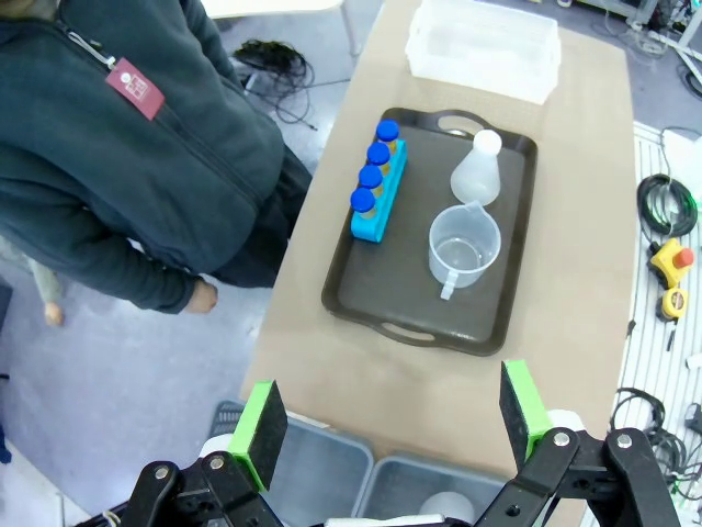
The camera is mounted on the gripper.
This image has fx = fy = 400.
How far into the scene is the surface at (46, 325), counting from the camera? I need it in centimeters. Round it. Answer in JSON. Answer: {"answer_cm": 181}
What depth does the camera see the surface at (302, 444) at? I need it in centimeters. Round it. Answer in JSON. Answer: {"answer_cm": 58}
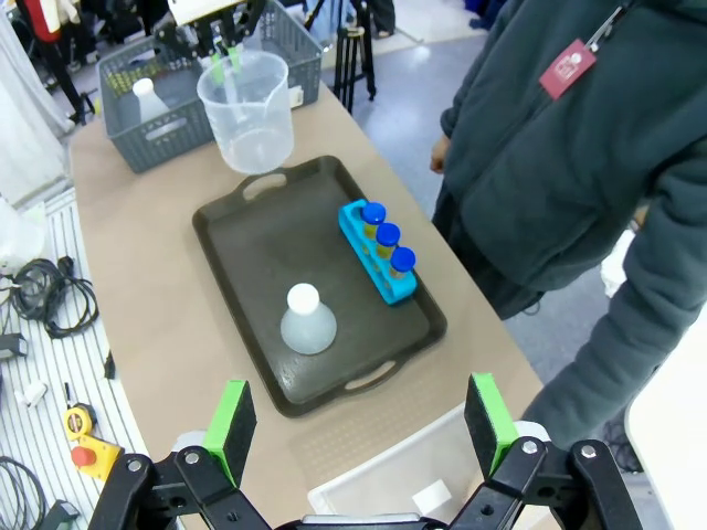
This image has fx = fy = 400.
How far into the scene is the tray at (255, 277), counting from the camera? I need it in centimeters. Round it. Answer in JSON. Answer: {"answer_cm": 64}
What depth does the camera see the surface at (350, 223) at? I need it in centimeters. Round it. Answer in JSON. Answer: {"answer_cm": 64}
